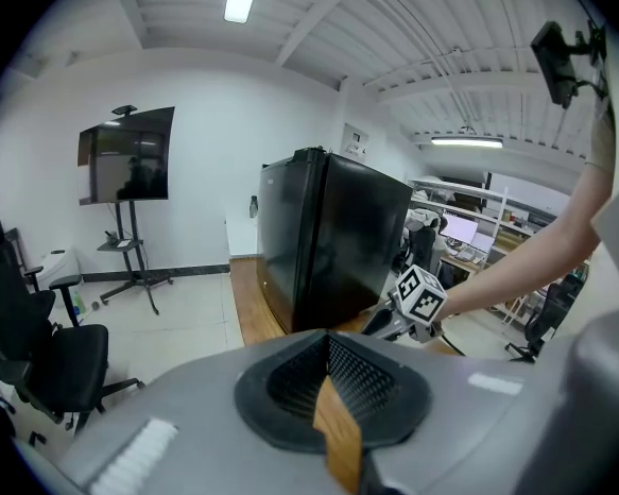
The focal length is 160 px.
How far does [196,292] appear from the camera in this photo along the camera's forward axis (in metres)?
1.53

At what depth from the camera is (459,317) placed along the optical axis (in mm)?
1522

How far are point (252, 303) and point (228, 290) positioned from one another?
1.33 metres

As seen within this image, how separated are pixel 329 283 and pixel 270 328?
24.3cm

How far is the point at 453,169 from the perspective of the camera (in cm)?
285.6

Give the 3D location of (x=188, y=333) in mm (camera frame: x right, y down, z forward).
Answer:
(-1003, 682, 1053)

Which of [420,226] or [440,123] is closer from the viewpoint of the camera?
[420,226]

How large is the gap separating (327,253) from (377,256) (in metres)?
0.20

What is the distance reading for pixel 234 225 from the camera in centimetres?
139.4

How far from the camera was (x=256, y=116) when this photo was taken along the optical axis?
59.02 inches

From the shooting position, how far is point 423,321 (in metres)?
0.22

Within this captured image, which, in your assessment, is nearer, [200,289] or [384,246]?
[384,246]

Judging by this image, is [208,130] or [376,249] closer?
[376,249]

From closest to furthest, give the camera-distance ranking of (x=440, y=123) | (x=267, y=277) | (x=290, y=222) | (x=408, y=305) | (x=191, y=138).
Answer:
(x=408, y=305) < (x=290, y=222) < (x=267, y=277) < (x=191, y=138) < (x=440, y=123)

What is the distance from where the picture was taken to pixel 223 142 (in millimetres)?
1473

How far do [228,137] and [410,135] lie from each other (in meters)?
3.35

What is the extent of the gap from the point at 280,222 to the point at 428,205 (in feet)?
11.63

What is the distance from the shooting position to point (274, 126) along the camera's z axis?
1.63 meters

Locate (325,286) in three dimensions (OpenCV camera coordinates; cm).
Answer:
(3.9, 9.7, 39.2)

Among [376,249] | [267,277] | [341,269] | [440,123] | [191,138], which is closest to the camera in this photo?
[341,269]

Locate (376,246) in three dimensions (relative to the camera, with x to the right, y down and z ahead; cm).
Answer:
(19.4, -0.3, 44.0)

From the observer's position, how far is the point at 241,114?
142.7 cm

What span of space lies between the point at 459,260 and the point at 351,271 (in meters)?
1.92
